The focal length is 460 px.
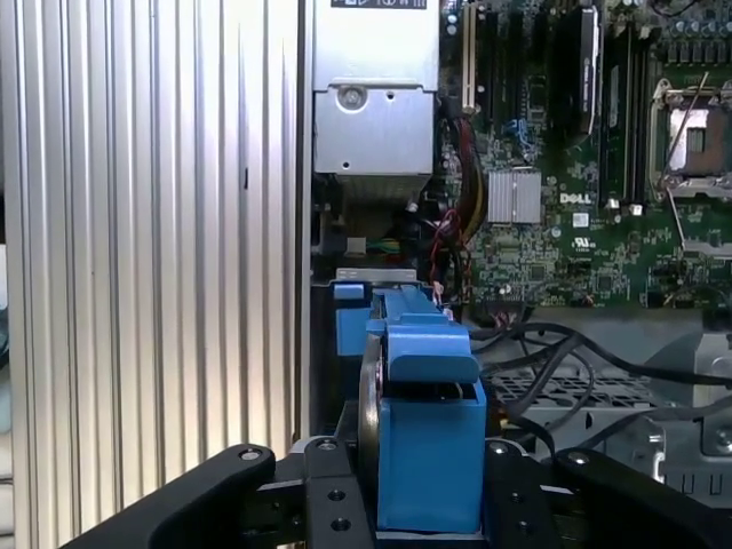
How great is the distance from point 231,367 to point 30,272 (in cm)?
20.6

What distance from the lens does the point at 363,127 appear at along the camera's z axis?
23.9cm

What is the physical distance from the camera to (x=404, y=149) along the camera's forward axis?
0.786 feet

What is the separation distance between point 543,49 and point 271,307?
322mm

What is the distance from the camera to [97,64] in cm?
40.1

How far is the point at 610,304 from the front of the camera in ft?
1.287

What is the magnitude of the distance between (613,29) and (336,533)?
1.429ft

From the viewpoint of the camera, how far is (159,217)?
1.325 feet

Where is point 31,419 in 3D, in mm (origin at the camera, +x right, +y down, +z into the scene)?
(-308, 128, 414)

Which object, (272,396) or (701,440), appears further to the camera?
(272,396)

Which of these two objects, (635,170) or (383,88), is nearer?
(383,88)

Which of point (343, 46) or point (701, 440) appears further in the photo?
point (701, 440)

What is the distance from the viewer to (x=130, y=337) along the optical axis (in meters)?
0.406

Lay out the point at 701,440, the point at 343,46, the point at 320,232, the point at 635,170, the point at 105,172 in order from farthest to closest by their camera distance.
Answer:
the point at 105,172, the point at 635,170, the point at 701,440, the point at 320,232, the point at 343,46

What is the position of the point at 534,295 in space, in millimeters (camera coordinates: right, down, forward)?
(146, 13, 389)

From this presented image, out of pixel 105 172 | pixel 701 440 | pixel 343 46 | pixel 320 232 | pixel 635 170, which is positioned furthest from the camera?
pixel 105 172

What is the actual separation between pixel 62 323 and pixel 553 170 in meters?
0.455

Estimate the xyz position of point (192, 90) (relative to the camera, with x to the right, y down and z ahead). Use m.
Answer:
(-0.154, -0.170, 0.402)

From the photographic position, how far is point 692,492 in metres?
0.313

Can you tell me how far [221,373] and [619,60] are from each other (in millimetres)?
431

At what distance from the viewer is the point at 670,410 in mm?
277

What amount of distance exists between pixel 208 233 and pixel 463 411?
1.154 ft

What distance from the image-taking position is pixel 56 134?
40.2 cm
